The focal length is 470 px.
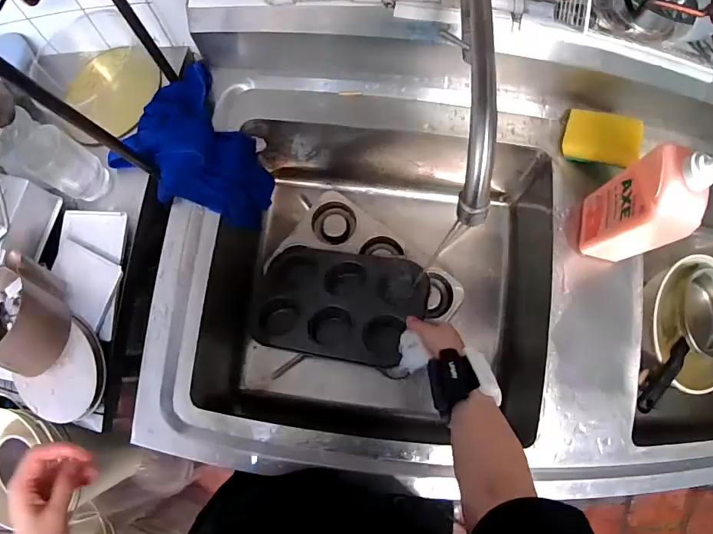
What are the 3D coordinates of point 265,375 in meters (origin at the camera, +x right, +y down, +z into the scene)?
(-0.147, 0.179, 0.747)

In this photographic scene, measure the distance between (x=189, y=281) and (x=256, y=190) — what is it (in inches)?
7.57

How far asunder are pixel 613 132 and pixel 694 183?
22.2 cm

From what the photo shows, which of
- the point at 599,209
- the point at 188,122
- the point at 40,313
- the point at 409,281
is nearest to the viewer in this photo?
the point at 40,313

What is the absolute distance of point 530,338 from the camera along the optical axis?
0.793 meters

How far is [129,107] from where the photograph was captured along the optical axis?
69.6cm

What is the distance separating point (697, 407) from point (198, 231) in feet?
3.050

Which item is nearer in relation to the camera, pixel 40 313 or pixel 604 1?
pixel 604 1

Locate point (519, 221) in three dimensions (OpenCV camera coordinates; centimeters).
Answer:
(29.0, -7.8, 80.2)

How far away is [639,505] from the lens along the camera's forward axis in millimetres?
1095

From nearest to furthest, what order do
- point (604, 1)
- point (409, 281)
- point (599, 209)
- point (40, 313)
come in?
1. point (604, 1)
2. point (40, 313)
3. point (599, 209)
4. point (409, 281)

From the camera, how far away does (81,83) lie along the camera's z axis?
65.1cm

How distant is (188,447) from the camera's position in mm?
535

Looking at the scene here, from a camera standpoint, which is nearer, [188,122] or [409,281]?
[188,122]

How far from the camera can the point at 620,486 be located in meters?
0.503

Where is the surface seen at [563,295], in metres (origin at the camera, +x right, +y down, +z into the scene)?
(0.270, 0.039, 0.572)

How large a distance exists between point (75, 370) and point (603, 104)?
0.828 metres

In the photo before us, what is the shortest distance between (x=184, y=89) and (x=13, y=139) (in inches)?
11.25

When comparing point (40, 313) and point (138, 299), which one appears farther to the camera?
point (138, 299)

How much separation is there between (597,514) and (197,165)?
1.400m

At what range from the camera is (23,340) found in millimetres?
435

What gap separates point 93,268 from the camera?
559mm

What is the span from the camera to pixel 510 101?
2.062 feet
